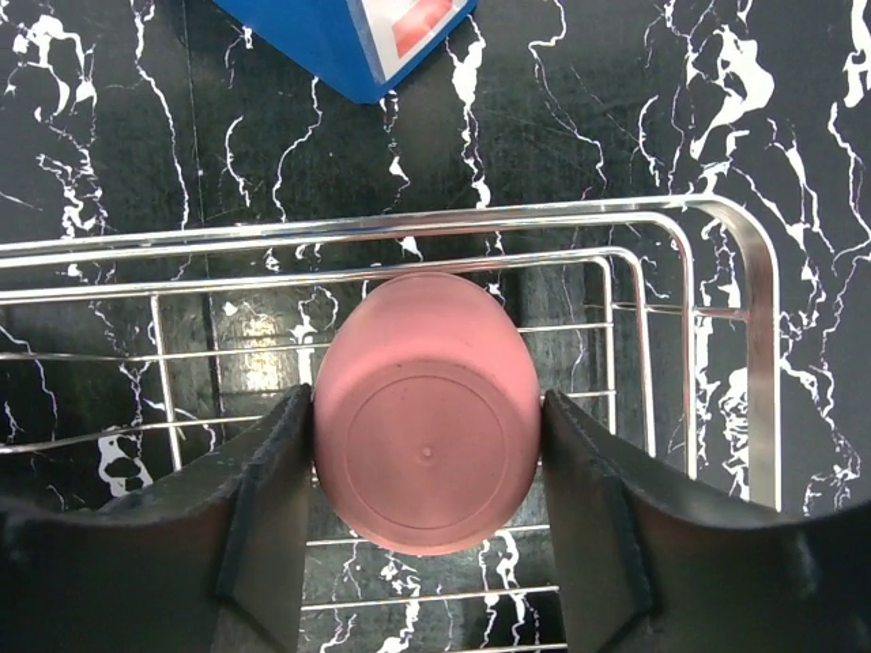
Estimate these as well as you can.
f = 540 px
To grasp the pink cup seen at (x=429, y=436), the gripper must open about 5 centimetres.
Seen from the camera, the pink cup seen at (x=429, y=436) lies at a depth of 12 centimetres.
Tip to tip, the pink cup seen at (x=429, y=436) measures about 8 centimetres.
